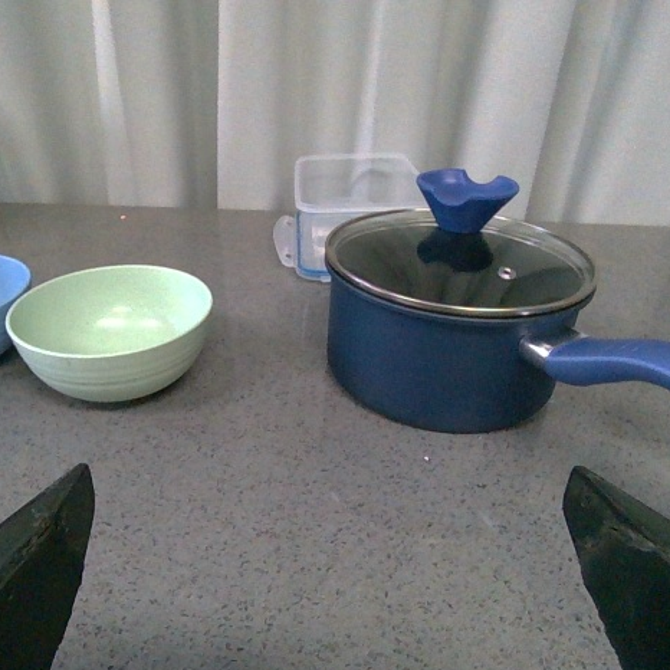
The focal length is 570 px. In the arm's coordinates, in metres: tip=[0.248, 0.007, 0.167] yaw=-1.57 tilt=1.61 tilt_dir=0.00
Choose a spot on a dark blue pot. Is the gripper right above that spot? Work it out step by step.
Dark blue pot: at (442, 345)
Spot straight below the gripper: below the picture
Error right in the picture ≈ 0.085 m
Error up in the picture ≈ 0.208 m
Picture right, in the arm's axes = (cos(yaw), sin(yaw)) = (cos(-1.57), sin(-1.57)) = (0.001, -1.000)
Picture up, in the arm's axes = (-sin(yaw), cos(yaw)) = (1.000, 0.001)
Move = error right × picture right + error up × picture up = 0.085 × (0.001, -1.000) + 0.208 × (1.000, 0.001) = (0.208, -0.085) m
Target = tip + move = (0.248, 0.007) + (0.208, -0.085) = (0.456, -0.078) m
Distance to move = √(0.208² + (-0.085)²) = 0.225 m
Lined up (within 0.02 m)? 0.225 ≥ 0.02, so no
